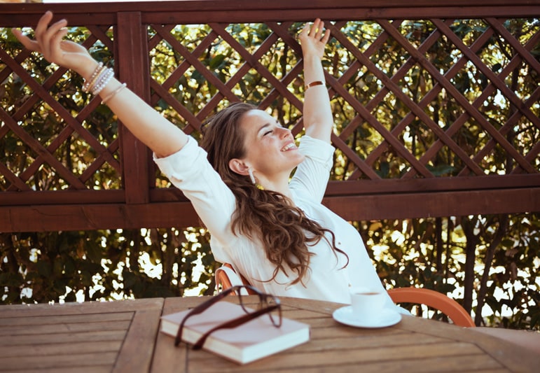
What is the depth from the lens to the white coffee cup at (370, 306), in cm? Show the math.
Edge pixels: (351, 304), (385, 304)
Actual size across the view ≈ 6.5 cm
Apparent size = 385 − 351 = 34 px
Focal length ≈ 570 px
Distance = focal length × actual size ÷ apparent size = 570 × 6.5 ÷ 34 = 109.0 cm
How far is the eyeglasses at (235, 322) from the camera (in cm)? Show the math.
Edge pixels: (175, 335), (281, 305)
Actual size across the view ≈ 19.3 cm
Apparent size = √((281 − 175)² + (335 − 305)²) = 110 px
Distance = focal length × actual size ÷ apparent size = 570 × 19.3 ÷ 110 = 100.0 cm
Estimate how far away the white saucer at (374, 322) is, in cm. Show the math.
Edge pixels: (332, 315), (401, 319)
Actual size across the view ≈ 13.3 cm
Apparent size = √((401 − 332)² + (319 − 315)²) = 69 px
Distance = focal length × actual size ÷ apparent size = 570 × 13.3 ÷ 69 = 109.9 cm
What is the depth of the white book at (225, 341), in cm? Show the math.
Edge pixels: (170, 314), (292, 347)
Actual size across the view ≈ 21.7 cm
Apparent size = √((292 − 170)² + (347 − 314)²) = 126 px
Distance = focal length × actual size ÷ apparent size = 570 × 21.7 ÷ 126 = 98.2 cm
